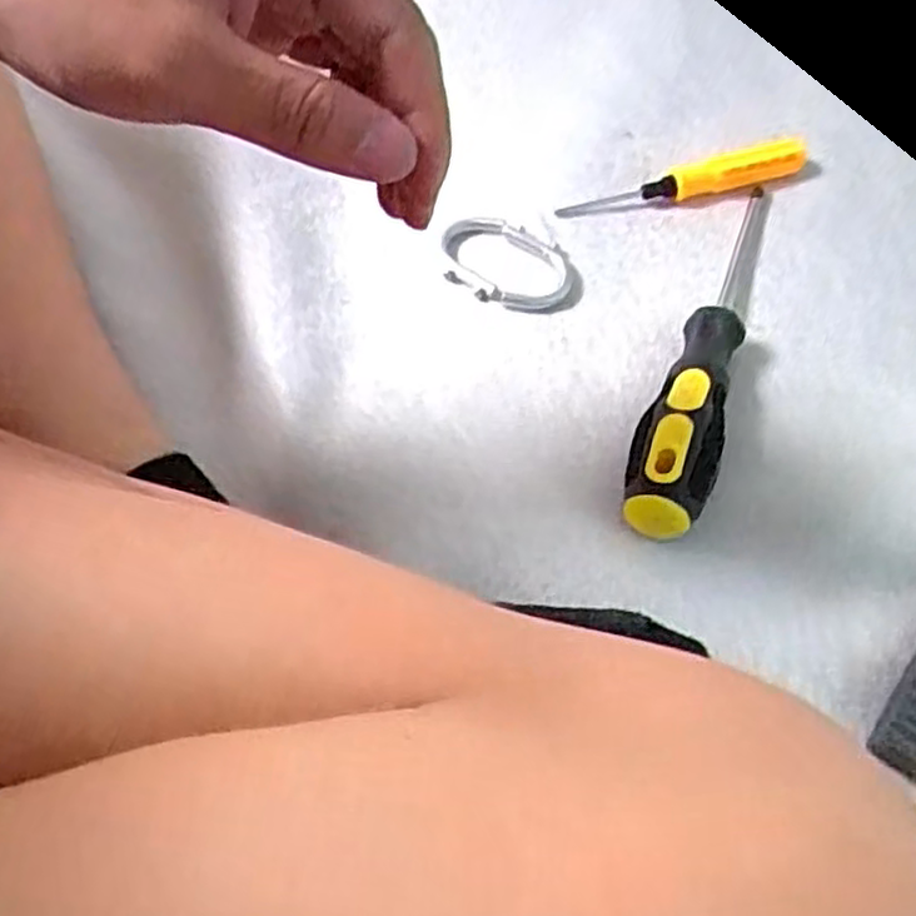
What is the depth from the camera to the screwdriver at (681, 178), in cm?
45.2
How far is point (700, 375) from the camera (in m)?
0.368
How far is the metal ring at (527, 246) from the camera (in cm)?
42.0
